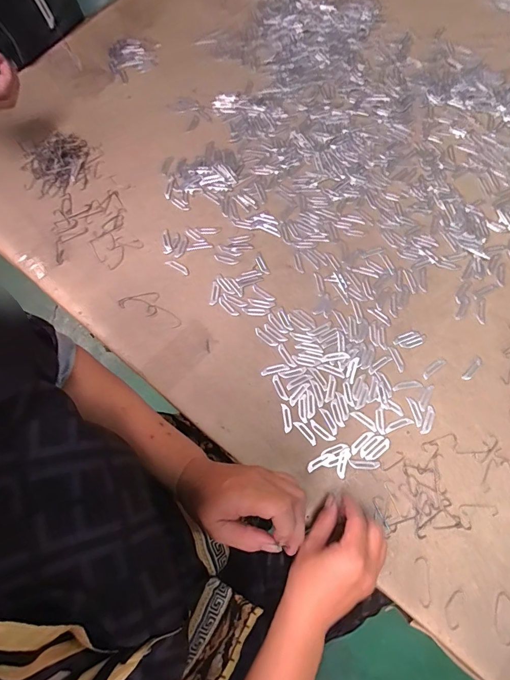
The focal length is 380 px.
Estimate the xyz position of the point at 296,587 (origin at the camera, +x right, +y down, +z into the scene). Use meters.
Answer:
(0.039, 0.224, 0.322)

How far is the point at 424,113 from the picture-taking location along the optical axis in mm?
606

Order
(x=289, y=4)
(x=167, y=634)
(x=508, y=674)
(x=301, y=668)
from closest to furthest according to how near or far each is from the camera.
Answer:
(x=167, y=634) → (x=301, y=668) → (x=508, y=674) → (x=289, y=4)

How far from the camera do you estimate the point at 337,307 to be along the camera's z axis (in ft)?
1.62

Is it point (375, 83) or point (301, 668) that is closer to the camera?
point (301, 668)

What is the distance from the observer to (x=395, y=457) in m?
0.42

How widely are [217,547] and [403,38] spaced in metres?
0.82

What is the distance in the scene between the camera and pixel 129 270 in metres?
0.54

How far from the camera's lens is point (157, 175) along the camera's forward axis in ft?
1.94

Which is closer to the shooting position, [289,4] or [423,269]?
[423,269]

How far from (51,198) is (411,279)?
0.53 meters

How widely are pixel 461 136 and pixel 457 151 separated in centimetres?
3.2

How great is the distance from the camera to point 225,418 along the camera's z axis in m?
0.45

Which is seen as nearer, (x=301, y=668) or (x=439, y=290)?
(x=301, y=668)

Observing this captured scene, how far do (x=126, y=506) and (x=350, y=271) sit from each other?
1.283 ft

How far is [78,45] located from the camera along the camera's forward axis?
2.341 feet

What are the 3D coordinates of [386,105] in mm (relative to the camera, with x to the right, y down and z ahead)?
(210, -363, 617)

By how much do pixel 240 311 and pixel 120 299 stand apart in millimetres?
161

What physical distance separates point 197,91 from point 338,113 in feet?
0.74

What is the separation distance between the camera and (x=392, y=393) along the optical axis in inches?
17.58

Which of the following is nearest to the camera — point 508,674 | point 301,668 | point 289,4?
point 301,668

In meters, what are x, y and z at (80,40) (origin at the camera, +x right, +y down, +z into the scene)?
(-0.296, -0.509, 0.717)

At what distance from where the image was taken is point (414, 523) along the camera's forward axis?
0.40 metres
